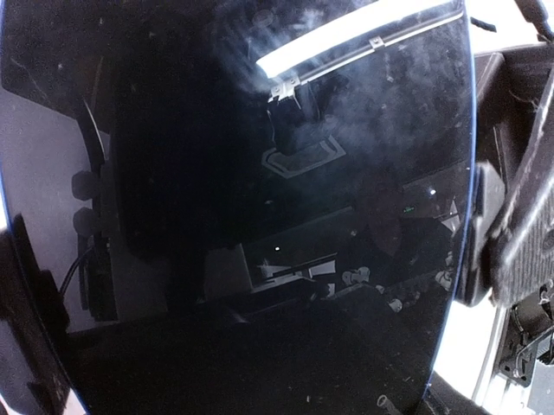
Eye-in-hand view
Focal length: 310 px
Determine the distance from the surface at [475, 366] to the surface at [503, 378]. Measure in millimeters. 50 mm.
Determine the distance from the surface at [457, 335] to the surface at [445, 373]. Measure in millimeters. 54 mm.
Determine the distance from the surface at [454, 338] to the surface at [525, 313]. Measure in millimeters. 116 mm.
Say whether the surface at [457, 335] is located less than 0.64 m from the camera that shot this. Yes.
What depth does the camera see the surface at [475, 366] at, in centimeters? 28.5 cm.
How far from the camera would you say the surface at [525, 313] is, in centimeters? 29.9 cm.
